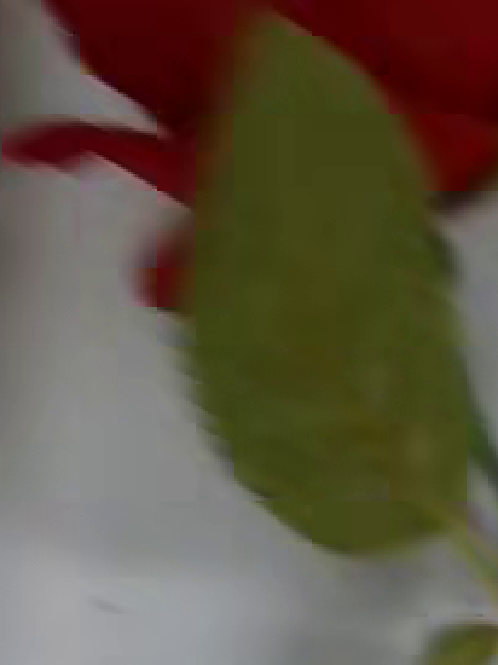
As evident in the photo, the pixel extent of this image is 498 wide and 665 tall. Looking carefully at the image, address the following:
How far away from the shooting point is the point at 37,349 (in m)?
0.177

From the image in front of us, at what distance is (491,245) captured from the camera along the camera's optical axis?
0.571ft

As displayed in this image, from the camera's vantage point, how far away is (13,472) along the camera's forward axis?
177 mm

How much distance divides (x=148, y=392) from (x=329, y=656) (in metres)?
0.060

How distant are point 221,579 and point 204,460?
0.022 m

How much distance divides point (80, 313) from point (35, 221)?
1.8cm

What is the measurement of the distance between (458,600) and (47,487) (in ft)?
0.262

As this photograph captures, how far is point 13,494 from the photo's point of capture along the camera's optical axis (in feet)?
0.581

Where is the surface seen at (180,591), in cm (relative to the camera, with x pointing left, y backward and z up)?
(1.3, -17.2, -4.8)

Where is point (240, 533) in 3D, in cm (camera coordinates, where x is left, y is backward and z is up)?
(0.2, -17.2, -3.7)

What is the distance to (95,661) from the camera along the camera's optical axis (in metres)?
0.174

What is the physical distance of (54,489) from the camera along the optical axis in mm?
177

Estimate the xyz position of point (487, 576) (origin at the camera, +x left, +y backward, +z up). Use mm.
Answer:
(-42, -161, -43)

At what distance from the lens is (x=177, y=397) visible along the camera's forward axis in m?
0.174

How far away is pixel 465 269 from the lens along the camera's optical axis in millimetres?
174

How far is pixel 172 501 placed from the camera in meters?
0.173
